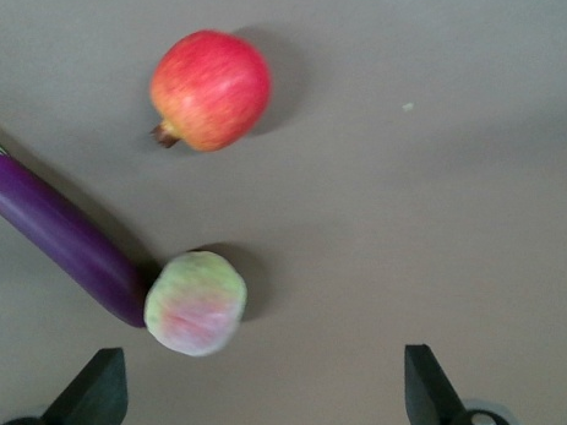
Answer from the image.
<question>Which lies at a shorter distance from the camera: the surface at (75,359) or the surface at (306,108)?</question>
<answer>The surface at (306,108).</answer>
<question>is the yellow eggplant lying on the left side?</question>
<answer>the eggplant on the left is actually purple, not yellow.</answer>
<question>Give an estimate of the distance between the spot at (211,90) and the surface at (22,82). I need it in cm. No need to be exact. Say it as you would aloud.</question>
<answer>Seventeen centimetres.</answer>
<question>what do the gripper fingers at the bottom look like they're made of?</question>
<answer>dark plastic or metal</answer>
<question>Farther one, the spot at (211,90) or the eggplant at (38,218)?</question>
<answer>The eggplant.</answer>
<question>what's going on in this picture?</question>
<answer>a purple eggplant, a red pomegranate and a pale pink and green peach sit on a plain grey surface, with two dark gripper fingers at the bottom edge.</answer>
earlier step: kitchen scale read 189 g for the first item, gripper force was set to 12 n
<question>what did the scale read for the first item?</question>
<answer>189 g</answer>
